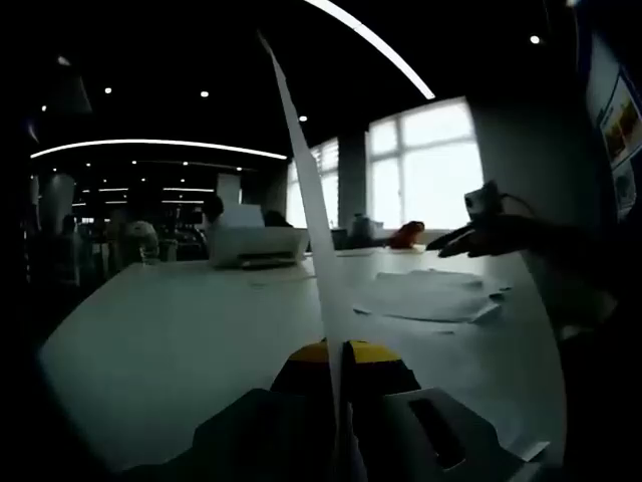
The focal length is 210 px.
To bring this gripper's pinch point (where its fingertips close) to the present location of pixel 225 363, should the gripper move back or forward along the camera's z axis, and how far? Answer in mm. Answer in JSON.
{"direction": "forward", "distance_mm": 37}

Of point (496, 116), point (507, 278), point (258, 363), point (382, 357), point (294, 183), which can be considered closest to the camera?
point (382, 357)

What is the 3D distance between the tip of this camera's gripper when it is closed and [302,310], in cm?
22.4

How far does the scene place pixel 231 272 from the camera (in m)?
0.62

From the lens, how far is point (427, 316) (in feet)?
0.95

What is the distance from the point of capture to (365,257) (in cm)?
106.0

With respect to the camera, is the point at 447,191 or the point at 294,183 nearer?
the point at 447,191

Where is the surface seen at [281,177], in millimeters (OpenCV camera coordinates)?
(-1446, -1628, 5081)

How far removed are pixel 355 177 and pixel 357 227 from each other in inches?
42.62

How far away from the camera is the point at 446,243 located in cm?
40.6

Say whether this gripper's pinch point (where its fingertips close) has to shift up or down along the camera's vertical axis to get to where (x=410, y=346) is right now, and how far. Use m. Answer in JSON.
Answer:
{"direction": "down", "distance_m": 0.068}

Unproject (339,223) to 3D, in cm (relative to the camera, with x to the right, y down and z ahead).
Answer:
(2.4, -30.5, 361.3)

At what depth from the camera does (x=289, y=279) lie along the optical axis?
0.56 metres

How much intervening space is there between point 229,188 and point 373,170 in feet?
13.64

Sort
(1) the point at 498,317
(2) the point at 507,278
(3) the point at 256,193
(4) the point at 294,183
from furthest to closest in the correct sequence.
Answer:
(3) the point at 256,193
(4) the point at 294,183
(2) the point at 507,278
(1) the point at 498,317

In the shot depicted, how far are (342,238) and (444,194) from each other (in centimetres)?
143.7

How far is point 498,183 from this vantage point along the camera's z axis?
178.0 centimetres

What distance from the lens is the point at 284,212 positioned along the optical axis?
496.3 centimetres

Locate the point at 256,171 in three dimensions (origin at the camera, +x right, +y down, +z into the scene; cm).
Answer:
(-234.6, -200.5, 550.9)

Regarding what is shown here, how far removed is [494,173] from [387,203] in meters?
1.56

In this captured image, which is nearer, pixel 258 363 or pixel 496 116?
pixel 258 363

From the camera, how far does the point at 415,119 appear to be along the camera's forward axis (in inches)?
97.81

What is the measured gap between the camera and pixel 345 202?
3.49m

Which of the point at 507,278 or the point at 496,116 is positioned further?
the point at 496,116

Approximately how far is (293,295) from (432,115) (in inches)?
115.68

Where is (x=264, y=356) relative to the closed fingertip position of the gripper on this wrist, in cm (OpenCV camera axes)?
(-7.3, 6.8, 6.0)

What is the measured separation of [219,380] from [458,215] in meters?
2.59
